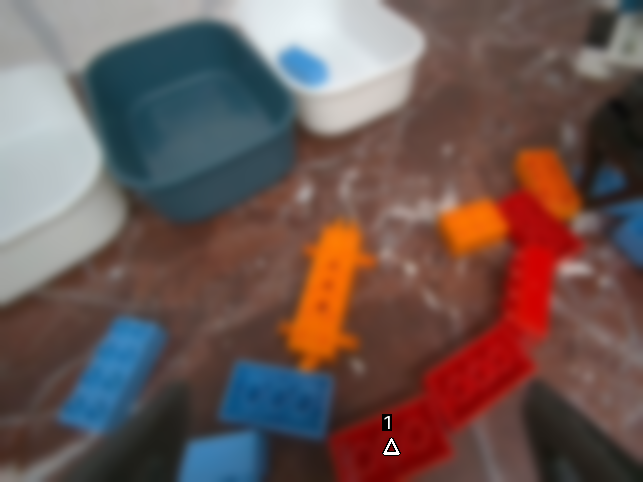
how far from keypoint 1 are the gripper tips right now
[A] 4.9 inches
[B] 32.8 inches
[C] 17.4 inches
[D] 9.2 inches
[A]
